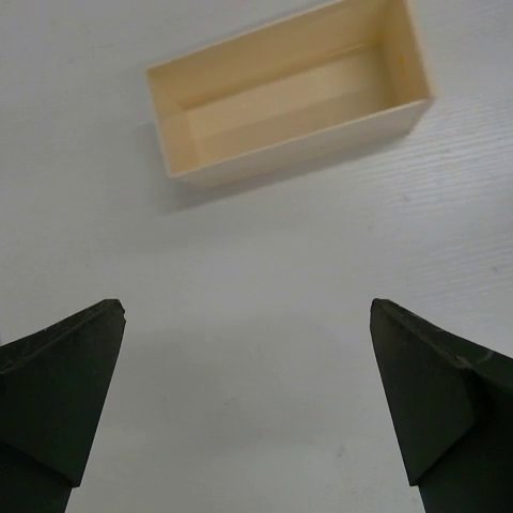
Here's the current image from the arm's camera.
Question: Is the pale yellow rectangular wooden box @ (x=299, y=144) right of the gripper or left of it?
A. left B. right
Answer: B

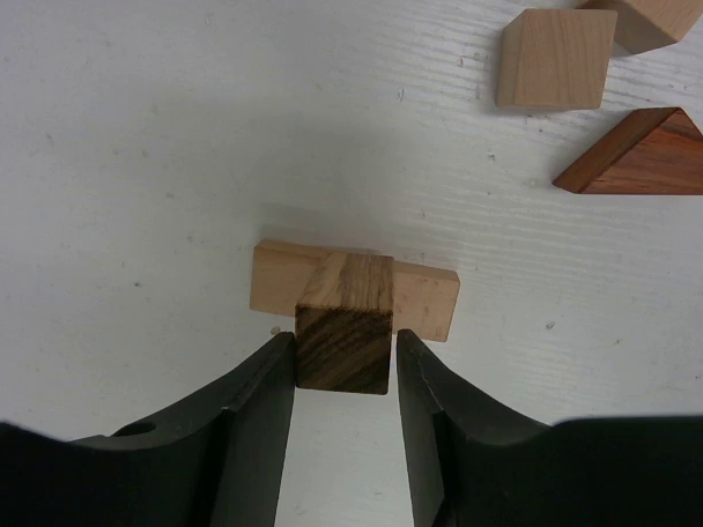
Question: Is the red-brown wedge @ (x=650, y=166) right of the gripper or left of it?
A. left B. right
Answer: B

